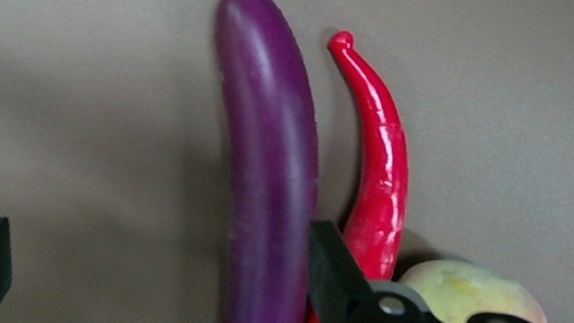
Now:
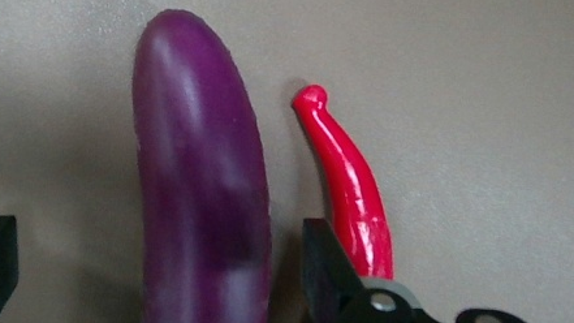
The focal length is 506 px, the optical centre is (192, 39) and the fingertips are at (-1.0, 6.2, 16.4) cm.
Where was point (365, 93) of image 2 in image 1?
[382, 35]
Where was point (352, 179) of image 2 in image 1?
[375, 98]
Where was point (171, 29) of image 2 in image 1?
out of view
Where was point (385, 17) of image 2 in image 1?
out of view
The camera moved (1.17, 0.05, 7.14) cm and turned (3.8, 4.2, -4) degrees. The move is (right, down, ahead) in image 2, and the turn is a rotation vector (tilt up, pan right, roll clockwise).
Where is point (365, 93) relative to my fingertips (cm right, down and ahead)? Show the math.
Same point in image 1: (382, 35)
Lens distortion: small
With the camera's turn undone = (382, 35) rotated by (-3.8, -4.2, 4) degrees = (340, 80)
Disparity in x = 340 - 365 = -25 px
Pixels from centre = 340 - 192 = 148 px
Depth = (focal length × move right - pixels from centre × move ahead) / disparity = (506 × 1.17 - 148 × 7.14) / (-25) = (592.02 - 1056.72) / (-25) = -464.7 / (-25) = 18.6 cm
Right of the camera = (x - centre x) × depth / focal length = (365 - 192) × 18.6 / 506 = 6.4 cm
Down from the camera = (y - centre y) × depth / focal length = (93 - 39) × 18.6 / 506 = 2.0 cm
From the fingertips = (right, down, depth) - fingertips = (6.4, 2.0, 18.6) - (-1.0, 6.2, 16.4) = (7.4, -4.2, 2.2) cm
Between the fingers? no
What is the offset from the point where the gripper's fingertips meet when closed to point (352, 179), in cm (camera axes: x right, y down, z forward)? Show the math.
Same point in image 1: (375, 98)
Lens distortion: small
With the camera's turn undone = (375, 98) rotated by (-3.8, -4.2, 4) degrees = (330, 142)
Disparity in y = 142 - 179 = -37 px
Pixels from centre = 142 - 39 = 103 px
Depth = (focal length × move down - pixels from centre × move ahead) / disparity = (506 × 0.05 - 103 × 7.14) / (-37) = (25.3 - 735.42) / (-37) = -710.12 / (-37) = 19.2 cm
Right of the camera = (x - centre x) × depth / focal length = (352 - 192) × 19.2 / 506 = 6.1 cm
Down from the camera = (y - centre y) × depth / focal length = (179 - 39) × 19.2 / 506 = 5.3 cm
From the fingertips = (right, down, depth) - fingertips = (6.1, 5.3, 19.2) - (-1.0, 6.2, 16.4) = (7.1, -0.9, 2.8) cm
Between the fingers? no
